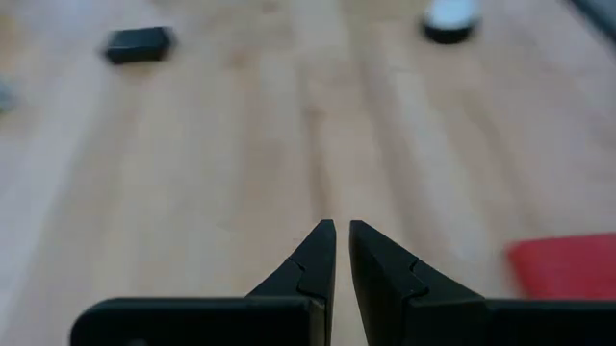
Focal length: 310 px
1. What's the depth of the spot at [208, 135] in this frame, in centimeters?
Roughly 23.7 cm from the viewpoint.
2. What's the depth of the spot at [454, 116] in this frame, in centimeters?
Roughly 21.4 cm from the viewpoint.
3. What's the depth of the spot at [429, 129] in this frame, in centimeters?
Roughly 21.1 cm from the viewpoint.
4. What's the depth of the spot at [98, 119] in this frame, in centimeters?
Roughly 26.5 cm from the viewpoint.
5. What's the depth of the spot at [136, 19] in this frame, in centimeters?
Roughly 34.7 cm from the viewpoint.
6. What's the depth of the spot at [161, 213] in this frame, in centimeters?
Roughly 20.5 cm from the viewpoint.
